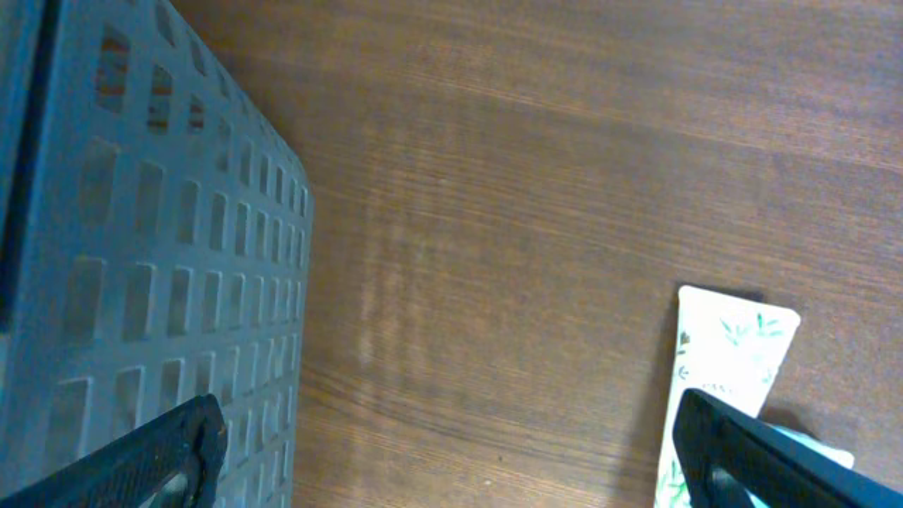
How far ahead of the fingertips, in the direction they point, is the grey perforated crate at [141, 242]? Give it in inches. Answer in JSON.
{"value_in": 2.8}
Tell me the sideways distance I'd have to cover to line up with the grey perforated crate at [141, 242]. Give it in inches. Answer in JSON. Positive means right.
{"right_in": -4.2}
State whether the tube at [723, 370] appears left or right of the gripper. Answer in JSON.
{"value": "right"}
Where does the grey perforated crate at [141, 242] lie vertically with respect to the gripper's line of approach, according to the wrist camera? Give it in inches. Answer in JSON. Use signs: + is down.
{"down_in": -0.3}
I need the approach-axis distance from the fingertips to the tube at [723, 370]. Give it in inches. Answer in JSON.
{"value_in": 7.4}
